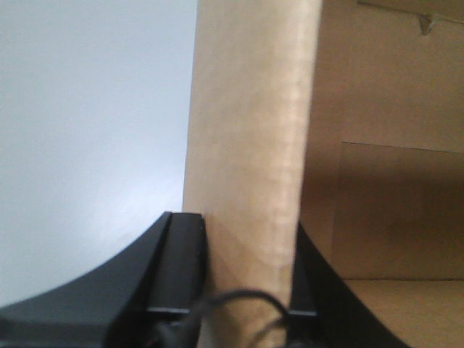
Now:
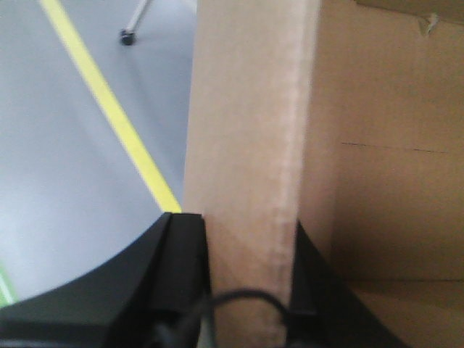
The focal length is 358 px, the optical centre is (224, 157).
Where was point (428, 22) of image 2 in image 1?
[429, 20]
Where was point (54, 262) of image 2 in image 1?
[55, 262]
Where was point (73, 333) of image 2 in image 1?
on the gripper
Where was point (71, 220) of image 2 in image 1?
[71, 220]
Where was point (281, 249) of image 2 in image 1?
moved
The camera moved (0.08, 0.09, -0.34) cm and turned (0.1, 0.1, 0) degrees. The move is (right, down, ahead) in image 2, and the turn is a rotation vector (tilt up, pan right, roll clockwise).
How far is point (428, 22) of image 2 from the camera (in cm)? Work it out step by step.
Match in image 1: (429, 20)
Lens distortion: small
Corrected for the turn = (429, 20) rotated by (-0.1, -0.1, 0) degrees = (428, 21)
Parallax in y = 21 − 22 = -1 px, too small to triangulate
Depth by eye ≈ 33.9 cm
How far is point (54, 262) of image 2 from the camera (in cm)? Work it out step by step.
Match in image 1: (55, 262)
Lens distortion: small
Corrected for the turn = (55, 262) rotated by (-0.1, -0.1, 0) degrees = (54, 263)
Parallax in y = 263 − 262 = 1 px, too small to triangulate
Depth by eye ≈ 108.6 cm
